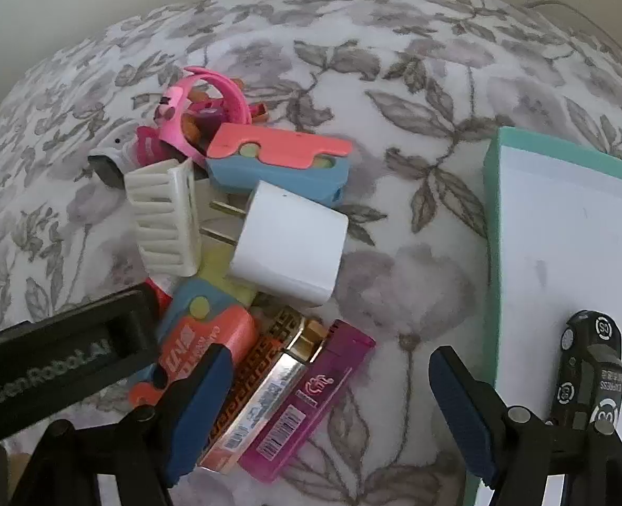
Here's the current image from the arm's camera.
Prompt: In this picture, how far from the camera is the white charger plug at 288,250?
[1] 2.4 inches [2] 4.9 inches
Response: 2

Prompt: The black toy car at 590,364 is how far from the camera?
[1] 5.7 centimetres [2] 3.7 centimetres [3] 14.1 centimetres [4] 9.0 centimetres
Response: 4

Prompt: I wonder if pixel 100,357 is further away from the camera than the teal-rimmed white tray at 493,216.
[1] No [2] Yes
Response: 1

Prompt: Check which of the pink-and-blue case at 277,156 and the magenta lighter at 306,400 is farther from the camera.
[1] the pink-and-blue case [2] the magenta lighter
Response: 1

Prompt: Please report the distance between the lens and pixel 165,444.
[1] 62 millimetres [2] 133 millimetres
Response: 1

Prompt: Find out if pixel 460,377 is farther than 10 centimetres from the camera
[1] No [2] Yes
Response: 1

